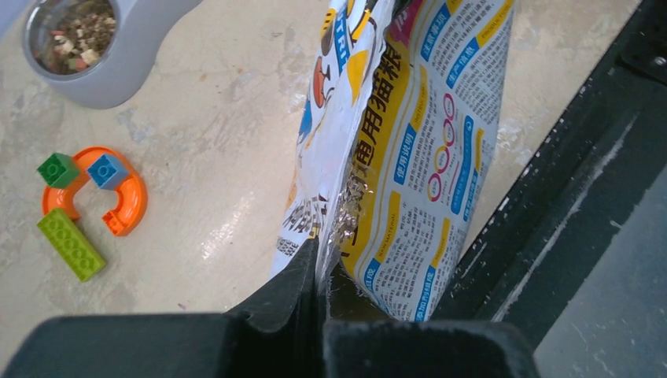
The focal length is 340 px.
Which vertical line of a 3x3 composition grid lies farther from the orange toy: left or right?
right
If the orange toy were slid straight up to the top edge of the photo, would it still be in the left half?
yes
Which image half, left or right, should the arm drop a lid in so it shares a side with the green brick seen at (77, 252)?
left
